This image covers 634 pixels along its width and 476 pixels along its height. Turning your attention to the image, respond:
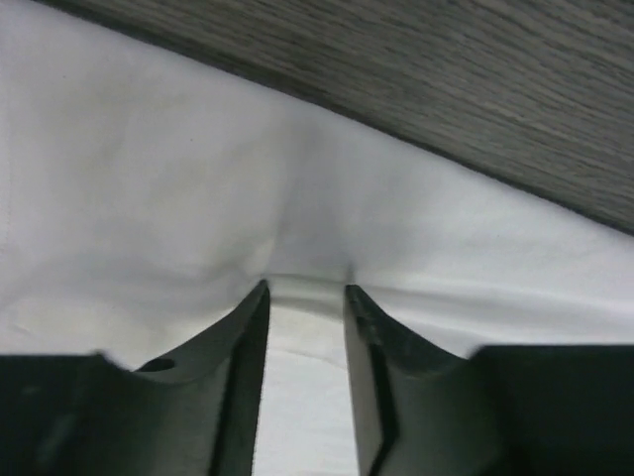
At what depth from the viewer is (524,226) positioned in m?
0.143

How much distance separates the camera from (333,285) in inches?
5.95

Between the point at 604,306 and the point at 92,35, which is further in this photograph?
the point at 604,306

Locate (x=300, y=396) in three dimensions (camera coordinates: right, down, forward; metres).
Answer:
(-0.009, 0.078, 0.193)

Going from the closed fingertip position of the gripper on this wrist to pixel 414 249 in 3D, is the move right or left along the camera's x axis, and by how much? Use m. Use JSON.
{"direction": "right", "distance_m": 0.040}

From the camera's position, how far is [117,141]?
0.117 metres

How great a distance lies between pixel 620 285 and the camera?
163 millimetres

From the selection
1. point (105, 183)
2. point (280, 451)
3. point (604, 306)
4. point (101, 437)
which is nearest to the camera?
point (101, 437)

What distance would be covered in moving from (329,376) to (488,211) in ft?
0.342

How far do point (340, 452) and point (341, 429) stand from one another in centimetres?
2.6

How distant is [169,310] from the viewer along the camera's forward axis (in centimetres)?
15.4

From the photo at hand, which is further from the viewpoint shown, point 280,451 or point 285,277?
point 280,451

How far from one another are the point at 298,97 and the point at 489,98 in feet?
0.187

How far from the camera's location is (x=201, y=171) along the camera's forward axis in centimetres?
12.3

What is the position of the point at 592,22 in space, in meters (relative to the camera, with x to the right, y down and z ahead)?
(0.075, -0.060, 0.105)

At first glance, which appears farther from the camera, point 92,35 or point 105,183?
point 105,183

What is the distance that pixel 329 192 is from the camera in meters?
0.130

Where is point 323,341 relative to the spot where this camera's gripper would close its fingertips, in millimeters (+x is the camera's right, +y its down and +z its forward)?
(6, 26, 21)

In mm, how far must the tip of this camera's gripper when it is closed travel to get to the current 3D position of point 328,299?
11

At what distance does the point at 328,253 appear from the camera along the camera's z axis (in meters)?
0.143

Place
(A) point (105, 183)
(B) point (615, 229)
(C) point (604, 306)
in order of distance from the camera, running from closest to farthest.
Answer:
1. (A) point (105, 183)
2. (B) point (615, 229)
3. (C) point (604, 306)

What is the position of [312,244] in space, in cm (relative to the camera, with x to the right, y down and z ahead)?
(-0.2, 0.2, 13.9)

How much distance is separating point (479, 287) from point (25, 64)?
169 mm

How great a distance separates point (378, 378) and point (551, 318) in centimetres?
12.5

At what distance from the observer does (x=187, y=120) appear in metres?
0.114

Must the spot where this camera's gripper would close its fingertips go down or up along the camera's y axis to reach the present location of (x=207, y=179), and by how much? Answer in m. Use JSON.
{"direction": "up", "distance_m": 0.037}
